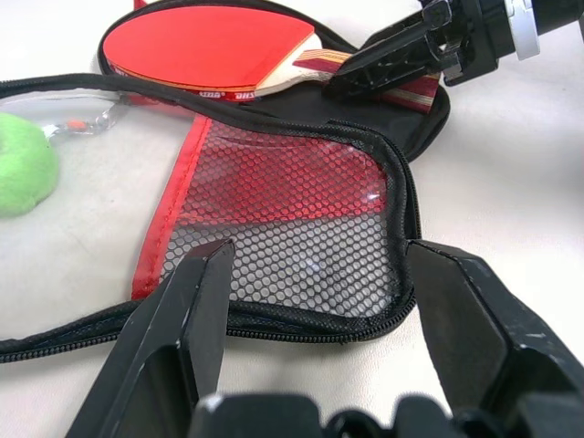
Input: Which one is closer to the lens, the spot at (349, 368) or the spot at (404, 197), in this image?
Output: The spot at (349, 368)
Input: I'm trying to figure out if the spot at (90, 270) or the spot at (31, 395) is closer to the camera. Which?
Output: The spot at (31, 395)
Input: Is the spot at (510, 246) more than 40 cm from where the picture was taken? (Y/N)
Output: N
Input: Say which is more distant from the camera: the spot at (104, 251) or the spot at (474, 71).
Output: The spot at (474, 71)
